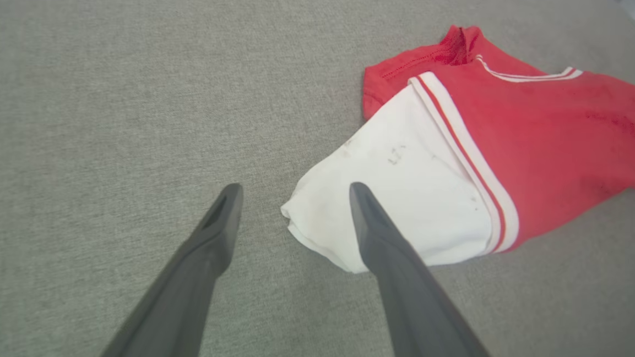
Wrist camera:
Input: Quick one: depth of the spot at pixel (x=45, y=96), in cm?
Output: 15.9 cm
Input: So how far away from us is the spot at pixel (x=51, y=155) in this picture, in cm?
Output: 14.6 cm
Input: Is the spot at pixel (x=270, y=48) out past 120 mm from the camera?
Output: yes
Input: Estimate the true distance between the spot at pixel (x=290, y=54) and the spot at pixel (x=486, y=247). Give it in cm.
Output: 19.0 cm
